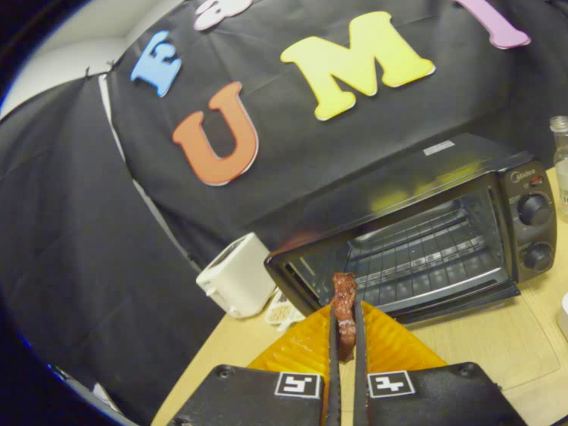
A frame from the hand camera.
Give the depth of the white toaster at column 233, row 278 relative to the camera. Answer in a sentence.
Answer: The z-distance from the camera to the white toaster at column 233, row 278 is 22.3 inches.
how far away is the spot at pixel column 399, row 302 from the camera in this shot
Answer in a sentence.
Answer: The estimated depth of the spot at pixel column 399, row 302 from the camera is 11.5 inches.
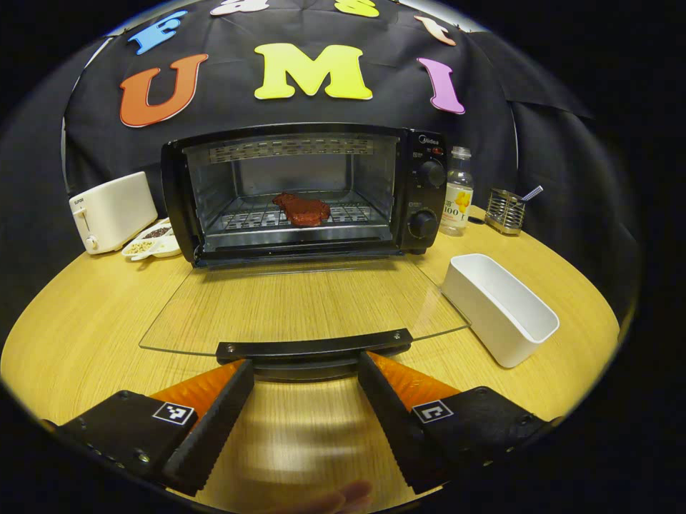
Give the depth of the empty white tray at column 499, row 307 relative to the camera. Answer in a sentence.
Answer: The z-distance from the camera to the empty white tray at column 499, row 307 is 6.2 inches.
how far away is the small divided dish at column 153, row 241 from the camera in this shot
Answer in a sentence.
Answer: The estimated depth of the small divided dish at column 153, row 241 from the camera is 12.5 inches.
